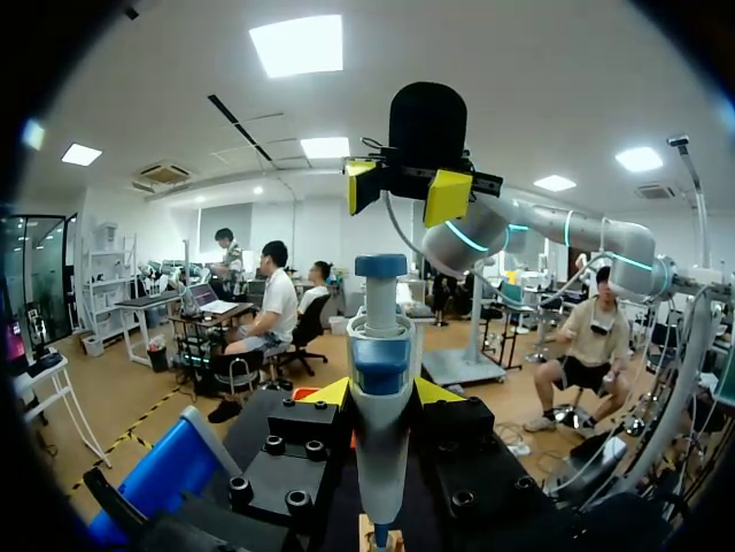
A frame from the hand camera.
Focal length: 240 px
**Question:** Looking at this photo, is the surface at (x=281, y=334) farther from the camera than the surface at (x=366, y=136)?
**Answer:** No

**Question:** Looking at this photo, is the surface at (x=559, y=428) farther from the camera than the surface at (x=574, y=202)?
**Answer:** No

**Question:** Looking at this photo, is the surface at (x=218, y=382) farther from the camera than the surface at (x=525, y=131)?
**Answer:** No

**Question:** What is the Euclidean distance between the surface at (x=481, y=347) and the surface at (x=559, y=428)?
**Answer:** Around 6.1 feet

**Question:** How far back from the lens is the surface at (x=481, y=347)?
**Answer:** Around 10.1 feet

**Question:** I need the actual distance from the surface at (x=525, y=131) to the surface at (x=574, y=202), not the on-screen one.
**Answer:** Around 11.6 feet

